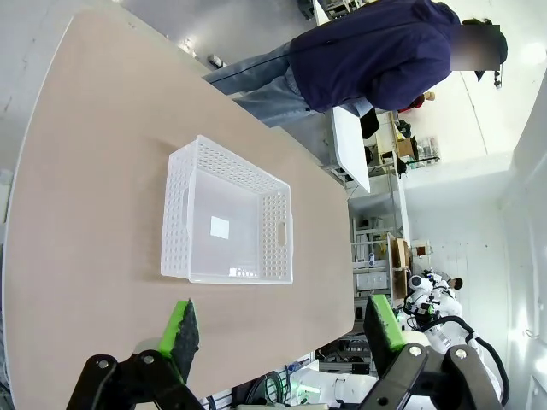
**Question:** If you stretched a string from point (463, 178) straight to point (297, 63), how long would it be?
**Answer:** 3.55 metres

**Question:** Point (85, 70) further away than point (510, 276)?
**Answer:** Nope

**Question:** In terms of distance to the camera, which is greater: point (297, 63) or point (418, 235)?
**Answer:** Point (418, 235)

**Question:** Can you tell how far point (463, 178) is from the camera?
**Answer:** 3.57 metres

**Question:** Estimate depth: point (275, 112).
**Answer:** 1.22 metres

